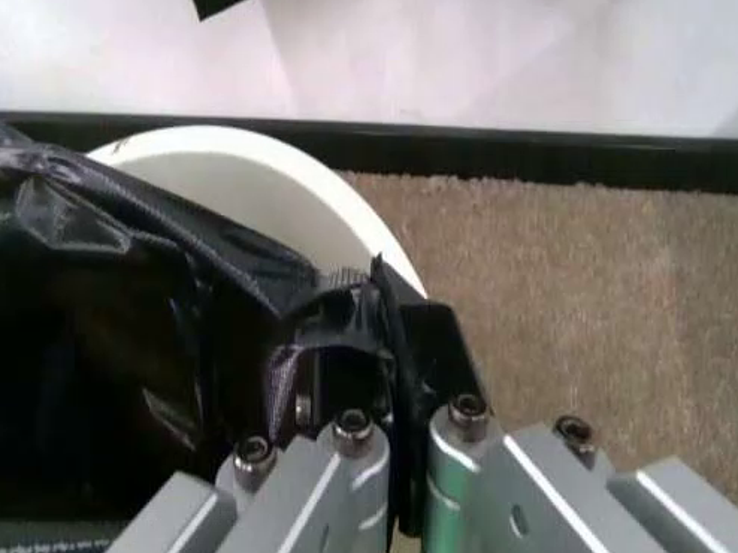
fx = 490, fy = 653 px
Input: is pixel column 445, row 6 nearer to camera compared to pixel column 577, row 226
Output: Yes
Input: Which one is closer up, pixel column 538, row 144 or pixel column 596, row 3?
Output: pixel column 596, row 3
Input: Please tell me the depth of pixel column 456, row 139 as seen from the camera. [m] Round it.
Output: 0.52
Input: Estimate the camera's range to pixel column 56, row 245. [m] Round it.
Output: 0.14
